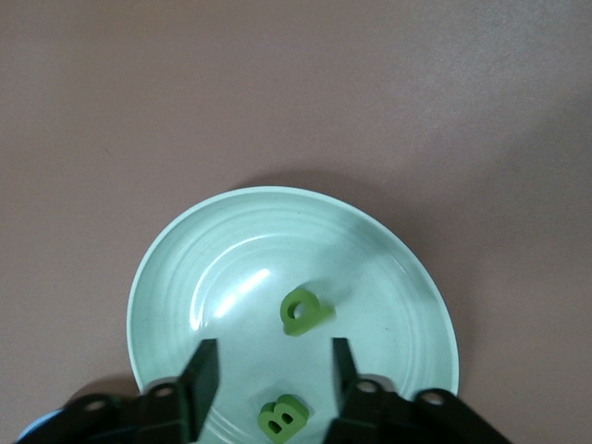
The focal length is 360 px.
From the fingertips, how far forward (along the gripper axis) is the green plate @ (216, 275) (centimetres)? 7.1 centimetres
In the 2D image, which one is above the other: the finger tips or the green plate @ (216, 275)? the green plate @ (216, 275)
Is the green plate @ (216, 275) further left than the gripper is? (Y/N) Y
